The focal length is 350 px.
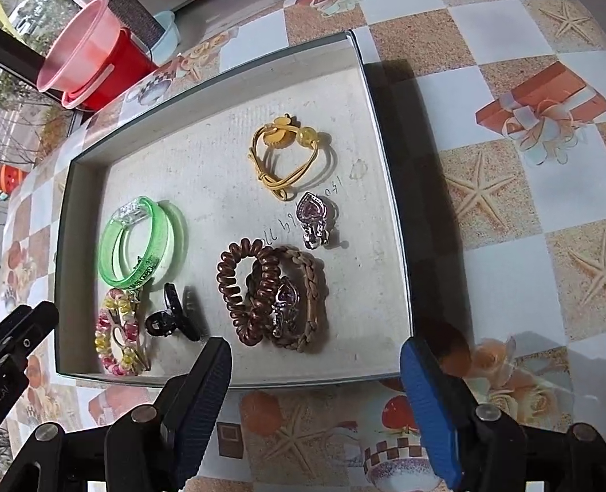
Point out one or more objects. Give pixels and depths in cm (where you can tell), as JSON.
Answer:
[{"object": "brown coil tie", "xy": [255, 298]}, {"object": "yellow cord tie", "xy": [287, 154]}, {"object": "purple-stone clip", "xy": [315, 217], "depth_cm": 20.8}, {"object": "shallow grey tray", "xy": [381, 163]}, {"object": "green bangle", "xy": [141, 243]}, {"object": "table", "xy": [553, 186], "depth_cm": 16.6}]

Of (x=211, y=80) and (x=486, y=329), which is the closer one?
(x=486, y=329)

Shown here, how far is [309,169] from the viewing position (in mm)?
223

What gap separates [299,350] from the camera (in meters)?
0.19

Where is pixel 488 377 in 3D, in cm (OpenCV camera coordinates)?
(9.8, 6.9, 16.0)

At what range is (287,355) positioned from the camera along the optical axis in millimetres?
202

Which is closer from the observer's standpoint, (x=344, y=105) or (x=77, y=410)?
(x=344, y=105)

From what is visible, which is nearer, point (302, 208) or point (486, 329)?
point (486, 329)

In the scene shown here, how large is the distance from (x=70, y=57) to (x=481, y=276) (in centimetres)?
116.7

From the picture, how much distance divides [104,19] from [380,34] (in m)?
1.07

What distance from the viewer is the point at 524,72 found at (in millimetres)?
186

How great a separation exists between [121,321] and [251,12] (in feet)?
4.43

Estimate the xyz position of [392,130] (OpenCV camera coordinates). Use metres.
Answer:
(0.057, -0.075, 0.213)

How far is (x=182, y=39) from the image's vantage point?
1303 millimetres

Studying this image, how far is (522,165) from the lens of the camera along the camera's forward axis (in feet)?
0.58

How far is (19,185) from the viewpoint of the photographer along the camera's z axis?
43.4cm

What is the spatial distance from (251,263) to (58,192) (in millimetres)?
310

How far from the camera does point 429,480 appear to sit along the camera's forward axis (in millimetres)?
156
